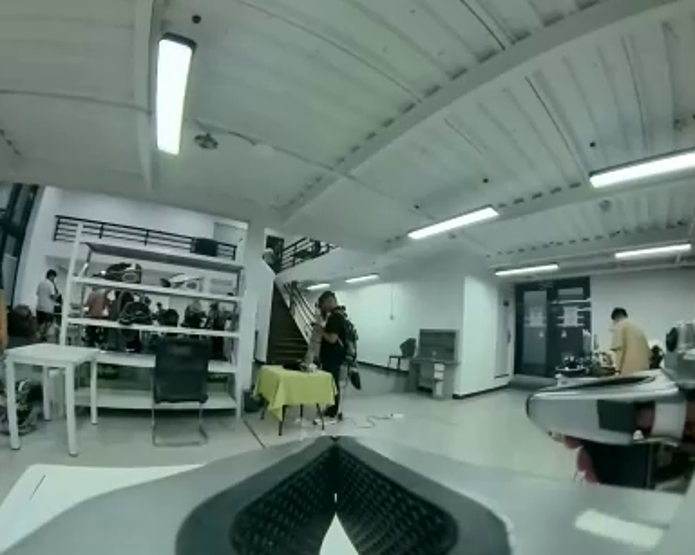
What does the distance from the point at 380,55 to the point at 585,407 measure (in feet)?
7.123

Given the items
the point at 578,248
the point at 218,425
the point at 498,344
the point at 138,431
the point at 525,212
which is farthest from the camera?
the point at 498,344

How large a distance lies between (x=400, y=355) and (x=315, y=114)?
4845 millimetres

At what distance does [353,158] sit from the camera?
2669 millimetres

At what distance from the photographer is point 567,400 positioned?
136mm

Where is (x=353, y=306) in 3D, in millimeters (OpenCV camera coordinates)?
(159, 722, 6796)

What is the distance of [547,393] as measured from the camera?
0.154 m

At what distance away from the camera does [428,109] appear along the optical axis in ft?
6.312

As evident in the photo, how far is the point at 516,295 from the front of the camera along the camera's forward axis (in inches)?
241.47

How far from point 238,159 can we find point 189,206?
1.160m

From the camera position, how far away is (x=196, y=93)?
1.859m

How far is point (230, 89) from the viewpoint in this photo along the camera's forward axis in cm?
186.9

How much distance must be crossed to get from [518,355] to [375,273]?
4.032m

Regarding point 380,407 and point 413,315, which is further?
point 413,315

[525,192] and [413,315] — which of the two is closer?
[525,192]

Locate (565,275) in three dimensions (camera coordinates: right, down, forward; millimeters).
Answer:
(5085, -150, 5459)

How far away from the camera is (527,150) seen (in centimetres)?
233.9

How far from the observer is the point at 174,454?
5.626 ft

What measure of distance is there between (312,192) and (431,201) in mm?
1594

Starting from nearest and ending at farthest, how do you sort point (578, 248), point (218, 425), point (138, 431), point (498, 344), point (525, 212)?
point (138, 431)
point (218, 425)
point (525, 212)
point (578, 248)
point (498, 344)

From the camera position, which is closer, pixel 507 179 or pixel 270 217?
pixel 507 179

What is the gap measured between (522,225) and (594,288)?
318.1cm

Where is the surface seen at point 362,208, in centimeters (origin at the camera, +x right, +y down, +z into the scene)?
(22.4, -100.6, 395.1)
